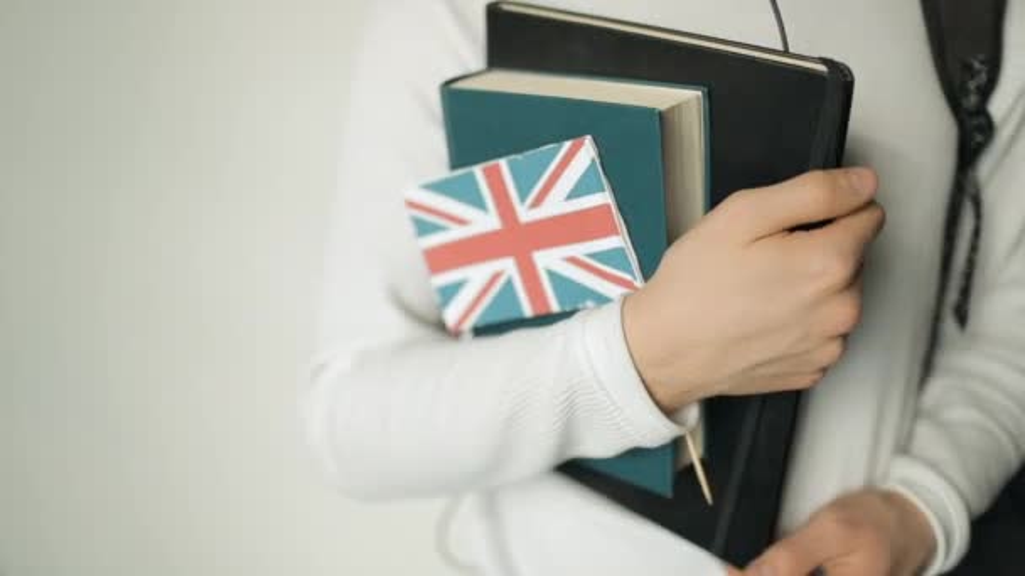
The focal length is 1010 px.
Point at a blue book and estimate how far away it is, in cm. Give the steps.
Location: (631, 167)
Endpoints: (560, 76), (671, 494)
Size in pixels = √((671 - 560)² + (494 - 76)²) = 432 px
Physical size ≈ 19.8 cm
Distance = focal length · physical size / size in pixels = 1010 · 19.8 / 432 = 46.3 cm
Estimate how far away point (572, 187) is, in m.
0.468
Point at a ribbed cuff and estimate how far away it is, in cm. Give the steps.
Location: (627, 378)
Endpoints: (587, 312), (665, 442)
Size in pixels = √((665 - 587)² + (442 - 312)²) = 152 px
Physical size ≈ 7.0 cm
Distance = focal length · physical size / size in pixels = 1010 · 7.0 / 152 = 46.5 cm
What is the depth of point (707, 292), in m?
0.441
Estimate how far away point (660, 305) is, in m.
0.446
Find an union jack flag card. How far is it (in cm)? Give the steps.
Location: (523, 236)
Endpoints: (422, 250), (624, 226)
Size in pixels = √((624 - 422)² + (250 - 226)²) = 203 px
Physical size ≈ 10.1 cm
Distance = focal length · physical size / size in pixels = 1010 · 10.1 / 203 = 50.3 cm
